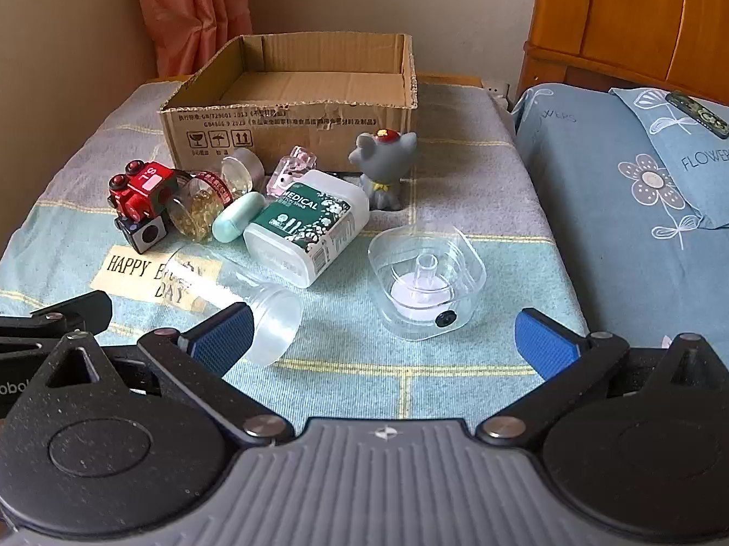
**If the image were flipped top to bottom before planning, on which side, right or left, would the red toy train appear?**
left

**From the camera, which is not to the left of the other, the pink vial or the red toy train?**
the pink vial

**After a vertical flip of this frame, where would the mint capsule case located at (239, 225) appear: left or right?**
left

